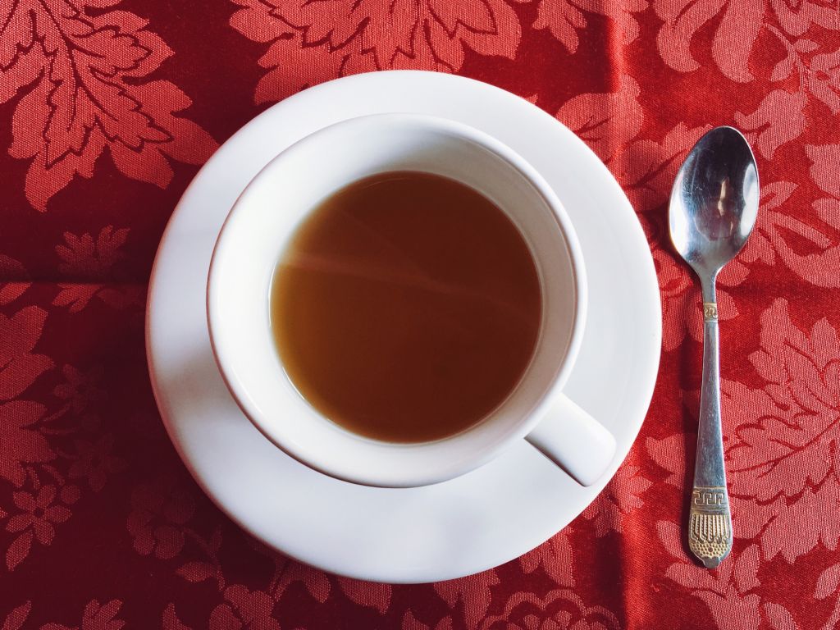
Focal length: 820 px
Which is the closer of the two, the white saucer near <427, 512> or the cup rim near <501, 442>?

cup rim

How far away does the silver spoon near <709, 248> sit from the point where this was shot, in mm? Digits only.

269

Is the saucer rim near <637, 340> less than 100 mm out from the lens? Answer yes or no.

No

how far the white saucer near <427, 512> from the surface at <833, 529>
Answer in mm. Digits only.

136

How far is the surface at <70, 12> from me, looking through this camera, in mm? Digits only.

271

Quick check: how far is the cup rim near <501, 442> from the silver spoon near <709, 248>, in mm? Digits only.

117

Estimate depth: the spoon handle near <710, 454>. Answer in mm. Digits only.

263

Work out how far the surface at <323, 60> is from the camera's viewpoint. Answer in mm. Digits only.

272

